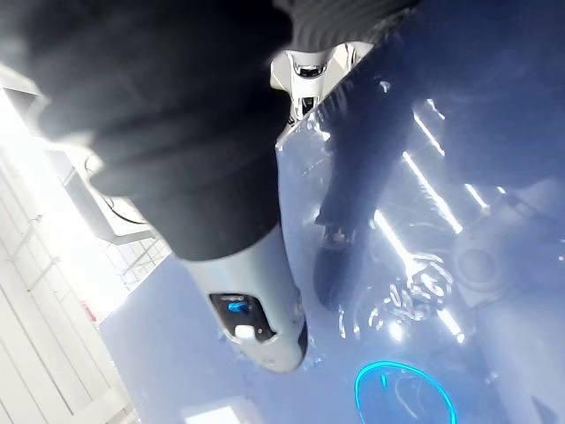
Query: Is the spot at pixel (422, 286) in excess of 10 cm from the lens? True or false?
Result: false
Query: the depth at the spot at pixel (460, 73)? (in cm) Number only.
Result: 5.2
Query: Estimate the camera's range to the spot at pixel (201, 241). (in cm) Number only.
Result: 6.1
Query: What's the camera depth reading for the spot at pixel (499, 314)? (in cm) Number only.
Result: 6.1
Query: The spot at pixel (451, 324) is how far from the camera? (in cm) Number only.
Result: 6.5
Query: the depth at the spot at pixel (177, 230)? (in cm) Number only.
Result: 5.9
